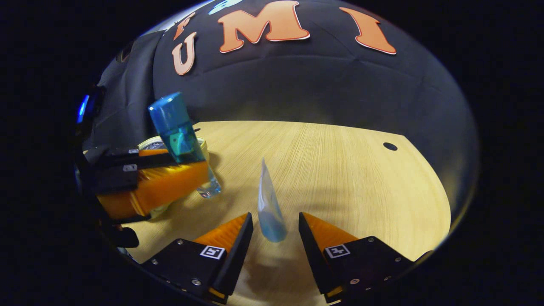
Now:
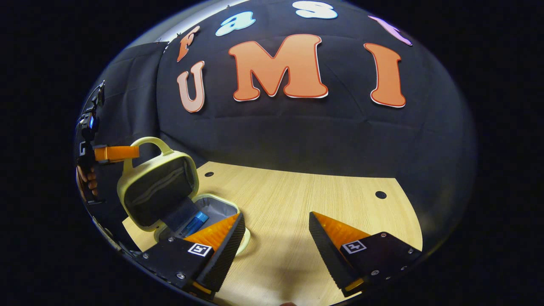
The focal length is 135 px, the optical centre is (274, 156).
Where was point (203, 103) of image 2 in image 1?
[193, 63]
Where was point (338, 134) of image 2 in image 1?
[327, 72]
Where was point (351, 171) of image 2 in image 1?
[350, 119]
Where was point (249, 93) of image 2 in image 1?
[234, 44]
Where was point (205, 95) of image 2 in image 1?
[195, 56]
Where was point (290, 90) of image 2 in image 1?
[271, 35]
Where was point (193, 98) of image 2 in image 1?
[184, 62]
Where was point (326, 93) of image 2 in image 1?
[308, 35]
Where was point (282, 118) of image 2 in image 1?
[266, 61]
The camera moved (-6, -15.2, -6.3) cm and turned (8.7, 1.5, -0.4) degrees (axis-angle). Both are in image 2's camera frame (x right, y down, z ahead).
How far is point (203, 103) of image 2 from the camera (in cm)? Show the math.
In image 1: (193, 63)
Lens distortion: too large to triangulate
Estimated depth ≈ 52.6 cm
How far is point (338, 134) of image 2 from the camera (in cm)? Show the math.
In image 1: (327, 72)
Lens distortion: too large to triangulate
Estimated depth ≈ 41.7 cm
